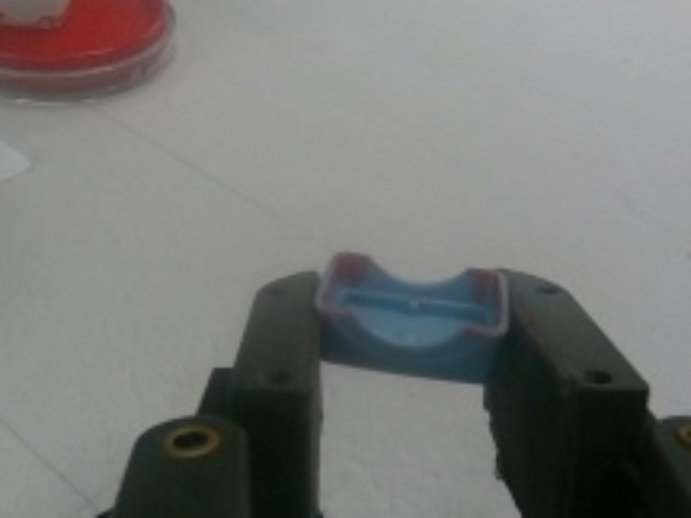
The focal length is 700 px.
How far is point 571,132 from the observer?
0.835ft

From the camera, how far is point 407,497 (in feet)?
0.474

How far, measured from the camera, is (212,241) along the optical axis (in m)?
0.195

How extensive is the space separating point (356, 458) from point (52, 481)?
0.063 metres

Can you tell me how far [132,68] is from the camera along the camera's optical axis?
241 millimetres

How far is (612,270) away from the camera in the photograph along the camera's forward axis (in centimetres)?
20.2

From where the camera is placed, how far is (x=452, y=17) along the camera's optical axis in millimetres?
311

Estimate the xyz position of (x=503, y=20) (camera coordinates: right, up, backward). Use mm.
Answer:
(71, 106, -315)

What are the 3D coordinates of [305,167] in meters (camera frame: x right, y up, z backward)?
(-0.013, 0.029, -0.223)

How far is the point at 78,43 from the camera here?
23.6 cm

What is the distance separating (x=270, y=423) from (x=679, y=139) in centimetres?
24.2

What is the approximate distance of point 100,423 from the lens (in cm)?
15.0

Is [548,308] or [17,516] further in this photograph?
[17,516]

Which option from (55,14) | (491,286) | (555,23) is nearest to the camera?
(491,286)

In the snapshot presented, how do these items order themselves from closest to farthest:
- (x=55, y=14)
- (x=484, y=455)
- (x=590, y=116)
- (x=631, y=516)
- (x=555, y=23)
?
(x=631, y=516) < (x=484, y=455) < (x=55, y=14) < (x=590, y=116) < (x=555, y=23)

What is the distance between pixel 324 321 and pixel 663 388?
0.409 ft

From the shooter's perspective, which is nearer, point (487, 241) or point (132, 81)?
point (487, 241)

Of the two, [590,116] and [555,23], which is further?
[555,23]

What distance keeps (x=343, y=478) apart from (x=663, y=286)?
0.372 feet

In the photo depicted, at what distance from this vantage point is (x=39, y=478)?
0.458ft

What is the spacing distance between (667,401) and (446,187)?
0.302ft

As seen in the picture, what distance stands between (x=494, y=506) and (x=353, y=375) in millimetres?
44

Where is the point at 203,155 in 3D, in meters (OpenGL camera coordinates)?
(-0.045, 0.033, -0.223)
